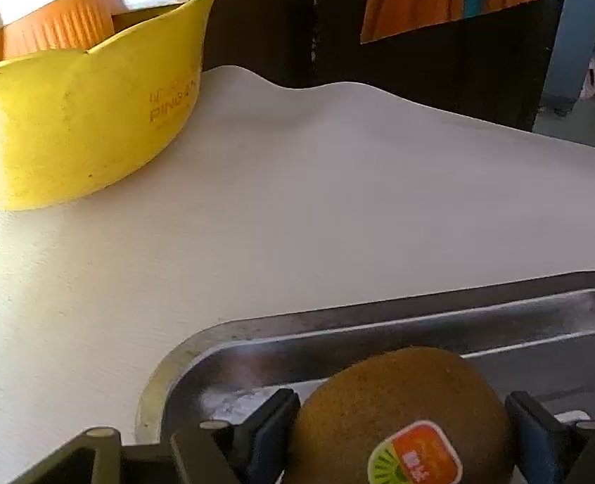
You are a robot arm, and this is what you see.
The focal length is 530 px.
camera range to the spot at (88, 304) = 8.4 in
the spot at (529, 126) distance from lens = 49.3 in
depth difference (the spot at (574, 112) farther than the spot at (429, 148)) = 55.0 in
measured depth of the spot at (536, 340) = 6.9 in
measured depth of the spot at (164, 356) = 7.6 in
